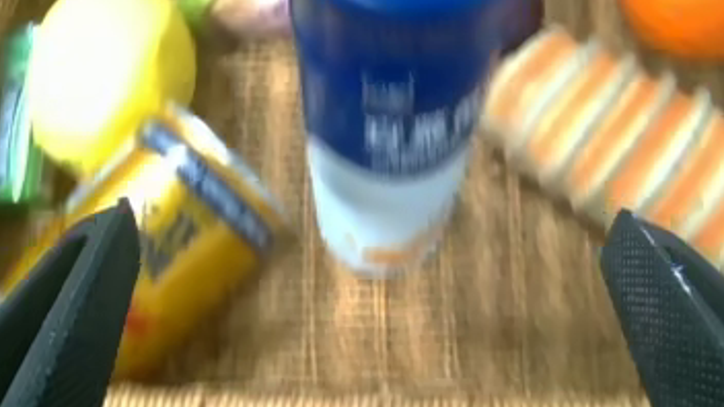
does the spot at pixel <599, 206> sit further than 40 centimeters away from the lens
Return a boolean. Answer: False
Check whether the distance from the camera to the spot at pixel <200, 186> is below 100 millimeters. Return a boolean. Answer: False
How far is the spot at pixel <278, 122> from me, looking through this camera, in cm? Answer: Approximately 30.1 centimeters.
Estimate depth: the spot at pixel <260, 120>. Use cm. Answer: Approximately 30.2 centimeters.
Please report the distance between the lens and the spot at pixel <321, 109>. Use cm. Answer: Approximately 15.9 centimeters.
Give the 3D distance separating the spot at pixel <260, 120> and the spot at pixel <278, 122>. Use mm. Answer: Approximately 8 millimeters.
